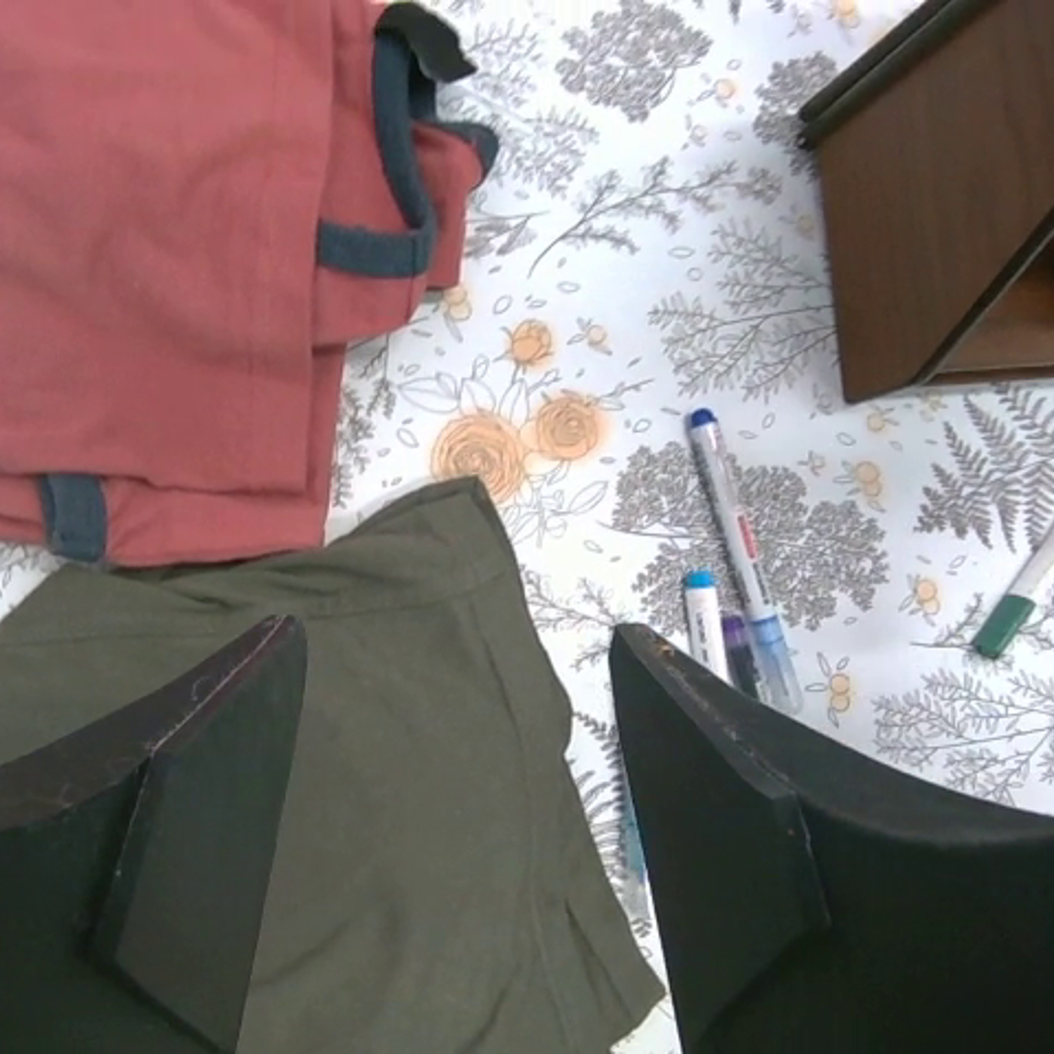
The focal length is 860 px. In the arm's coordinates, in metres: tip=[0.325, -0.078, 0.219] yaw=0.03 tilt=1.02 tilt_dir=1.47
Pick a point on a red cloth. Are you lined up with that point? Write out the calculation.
Red cloth: pixel (102, 301)
Spot straight below the gripper: (368, 643)
Error right in the image ≈ -0.097 m
Error up in the image ≈ 0.122 m
Image right, in the arm's axes = (cos(yaw), sin(yaw)) = (cos(0.03), sin(0.03)) = (1.000, 0.030)
Image up, in the arm's axes = (-sin(yaw), cos(yaw)) = (-0.030, 1.000)
Move = error right * image right + error up * image up = -0.097 * (1.000, 0.030) + 0.122 * (-0.030, 1.000) = (-0.101, 0.119) m
Goal = tip + move = (0.325, -0.078) + (-0.101, 0.119) = (0.224, 0.041) m
Length of the move = sqrt((-0.101)^2 + 0.119^2) = 0.156 m
Lined up (within 0.02 m)? 0.156 >= 0.02, so no
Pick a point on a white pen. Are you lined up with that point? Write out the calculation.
White pen: pixel (771, 648)
Spot straight below the gripper: (368, 643)
Error right in the image ≈ 0.173 m
Error up in the image ≈ -0.002 m
Image right, in the arm's axes = (cos(yaw), sin(yaw)) = (cos(0.03), sin(0.03)) = (1.000, 0.030)
Image up, in the arm's axes = (-sin(yaw), cos(yaw)) = (-0.030, 1.000)
Move = error right * image right + error up * image up = 0.173 * (1.000, 0.030) + (-0.002) * (-0.030, 1.000) = (0.173, 0.003) m
Goal = tip + move = (0.325, -0.078) + (0.173, 0.003) = (0.498, -0.075) m
Length of the move = sqrt(0.173^2 + 0.003^2) = 0.173 m
Lined up (within 0.02 m)? 0.173 >= 0.02, so no
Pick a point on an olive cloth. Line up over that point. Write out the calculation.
Olive cloth: pixel (444, 916)
Spot straight below the gripper: (368, 643)
Error right in the image ≈ 0.029 m
Error up in the image ≈ -0.098 m
Image right, in the arm's axes = (cos(yaw), sin(yaw)) = (cos(0.03), sin(0.03)) = (1.000, 0.030)
Image up, in the arm's axes = (-sin(yaw), cos(yaw)) = (-0.030, 1.000)
Move = error right * image right + error up * image up = 0.029 * (1.000, 0.030) + (-0.098) * (-0.030, 1.000) = (0.032, -0.097) m
Goal = tip + move = (0.325, -0.078) + (0.032, -0.097) = (0.357, -0.175) m
Length of the move = sqrt(0.032^2 + (-0.097)^2) = 0.102 m
Already lined up (within 0.02 m)? 0.102 >= 0.02, so no
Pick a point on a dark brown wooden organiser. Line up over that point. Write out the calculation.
Dark brown wooden organiser: pixel (1000, 143)
Spot straight below the gripper: (368, 643)
Error right in the image ≈ 0.206 m
Error up in the image ≈ 0.170 m
Image right, in the arm's axes = (cos(yaw), sin(yaw)) = (cos(0.03), sin(0.03)) = (1.000, 0.030)
Image up, in the arm's axes = (-sin(yaw), cos(yaw)) = (-0.030, 1.000)
Move = error right * image right + error up * image up = 0.206 * (1.000, 0.030) + 0.170 * (-0.030, 1.000) = (0.201, 0.176) m
Goal = tip + move = (0.325, -0.078) + (0.201, 0.176) = (0.526, 0.098) m
Length of the move = sqrt(0.201^2 + 0.176^2) = 0.267 m
Already lined up (within 0.02 m)? 0.267 >= 0.02, so no
